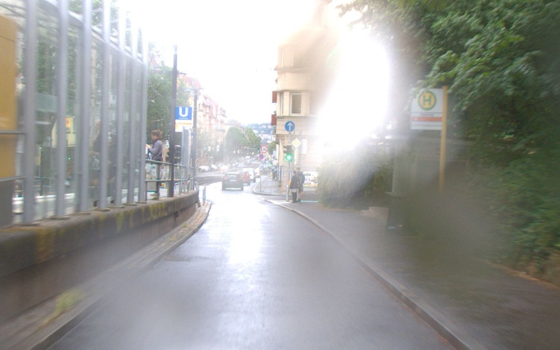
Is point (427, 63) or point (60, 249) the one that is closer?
point (60, 249)

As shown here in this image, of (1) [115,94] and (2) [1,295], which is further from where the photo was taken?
(1) [115,94]

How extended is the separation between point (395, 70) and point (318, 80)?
34029 millimetres

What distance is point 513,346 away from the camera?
607 centimetres

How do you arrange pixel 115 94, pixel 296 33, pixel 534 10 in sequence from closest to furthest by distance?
1. pixel 115 94
2. pixel 534 10
3. pixel 296 33

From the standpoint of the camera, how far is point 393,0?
8.53 metres

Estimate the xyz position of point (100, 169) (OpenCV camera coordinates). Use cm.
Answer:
(-285, -9, 1126)

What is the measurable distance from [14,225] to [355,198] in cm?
2628

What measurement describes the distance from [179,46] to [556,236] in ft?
39.9

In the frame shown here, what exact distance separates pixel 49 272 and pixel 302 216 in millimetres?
20364

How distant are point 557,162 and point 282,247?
231 inches

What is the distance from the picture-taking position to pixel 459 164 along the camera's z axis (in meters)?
21.3

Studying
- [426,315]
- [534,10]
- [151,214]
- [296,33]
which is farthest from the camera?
[296,33]

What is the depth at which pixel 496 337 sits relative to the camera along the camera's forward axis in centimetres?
642

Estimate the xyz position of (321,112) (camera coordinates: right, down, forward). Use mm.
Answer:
(3024, -4300, 51626)

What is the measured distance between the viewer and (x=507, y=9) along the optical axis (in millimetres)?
15968

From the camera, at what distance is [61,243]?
8145 millimetres

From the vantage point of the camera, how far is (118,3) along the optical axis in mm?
12332

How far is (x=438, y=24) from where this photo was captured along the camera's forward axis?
15536 mm

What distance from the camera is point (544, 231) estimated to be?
35.9 feet

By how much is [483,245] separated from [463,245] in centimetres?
144

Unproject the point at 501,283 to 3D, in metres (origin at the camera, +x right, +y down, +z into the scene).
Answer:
(3.16, 1.48, 10.11)

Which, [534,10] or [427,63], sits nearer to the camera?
[534,10]
